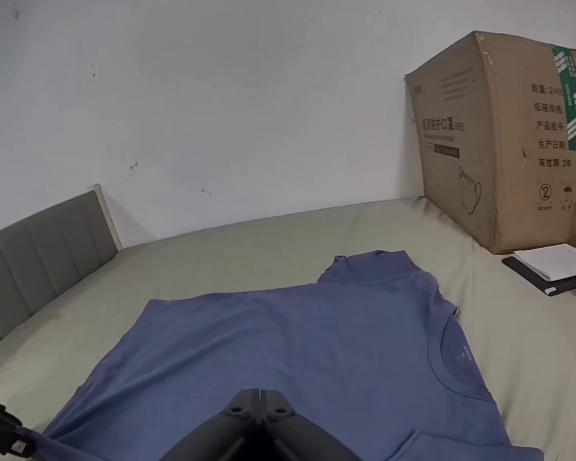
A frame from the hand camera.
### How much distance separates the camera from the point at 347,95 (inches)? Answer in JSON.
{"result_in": 41.9}

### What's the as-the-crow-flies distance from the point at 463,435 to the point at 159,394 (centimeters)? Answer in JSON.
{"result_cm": 40.1}

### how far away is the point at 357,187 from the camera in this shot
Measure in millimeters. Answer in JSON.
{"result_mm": 1175}

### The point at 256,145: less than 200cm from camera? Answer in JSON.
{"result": true}

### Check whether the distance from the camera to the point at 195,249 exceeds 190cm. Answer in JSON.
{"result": false}

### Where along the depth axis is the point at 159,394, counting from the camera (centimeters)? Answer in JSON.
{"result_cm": 34.1}

